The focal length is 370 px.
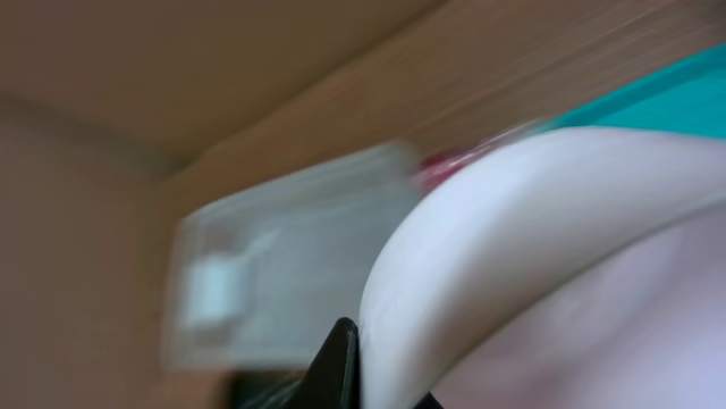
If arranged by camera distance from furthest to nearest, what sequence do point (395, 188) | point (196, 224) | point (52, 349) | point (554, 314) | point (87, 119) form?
point (87, 119), point (52, 349), point (196, 224), point (395, 188), point (554, 314)

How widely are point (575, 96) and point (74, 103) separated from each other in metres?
0.698

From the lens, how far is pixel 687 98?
30.5 cm

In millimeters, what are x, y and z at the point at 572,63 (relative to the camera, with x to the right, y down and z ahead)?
(209, -143, 368)

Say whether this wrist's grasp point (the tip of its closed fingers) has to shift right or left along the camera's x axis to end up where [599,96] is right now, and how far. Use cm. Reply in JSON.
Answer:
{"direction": "right", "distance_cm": 22.3}

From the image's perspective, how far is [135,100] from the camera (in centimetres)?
58.0

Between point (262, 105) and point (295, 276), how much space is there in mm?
306

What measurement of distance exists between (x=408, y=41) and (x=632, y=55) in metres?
0.260

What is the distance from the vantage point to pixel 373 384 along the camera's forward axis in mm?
67

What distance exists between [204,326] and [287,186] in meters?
0.249

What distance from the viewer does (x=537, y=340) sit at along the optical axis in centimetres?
12.0

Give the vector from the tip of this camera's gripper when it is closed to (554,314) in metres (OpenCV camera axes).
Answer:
(0.062, 0.001, 0.022)

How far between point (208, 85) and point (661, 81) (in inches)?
22.31

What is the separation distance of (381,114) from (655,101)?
0.956ft

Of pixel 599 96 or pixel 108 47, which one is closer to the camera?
pixel 599 96

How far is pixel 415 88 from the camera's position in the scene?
47.2 cm

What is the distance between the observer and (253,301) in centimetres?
52.7

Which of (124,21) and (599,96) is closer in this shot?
(599,96)

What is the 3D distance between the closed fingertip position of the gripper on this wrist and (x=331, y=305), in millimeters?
372

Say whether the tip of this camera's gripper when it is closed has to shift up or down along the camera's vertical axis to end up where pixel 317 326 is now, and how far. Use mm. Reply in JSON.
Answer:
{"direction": "down", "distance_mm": 117}

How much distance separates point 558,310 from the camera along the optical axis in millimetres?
117

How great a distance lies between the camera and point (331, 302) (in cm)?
45.5

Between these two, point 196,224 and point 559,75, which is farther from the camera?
point 196,224

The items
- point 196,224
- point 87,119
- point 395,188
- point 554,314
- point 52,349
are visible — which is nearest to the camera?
point 554,314

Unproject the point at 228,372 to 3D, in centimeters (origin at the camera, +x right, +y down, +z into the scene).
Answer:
(-19.4, 23.7, 52.1)

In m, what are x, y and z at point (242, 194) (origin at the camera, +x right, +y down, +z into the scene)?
(-0.149, -0.013, 0.447)

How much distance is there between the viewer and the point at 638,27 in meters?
0.343
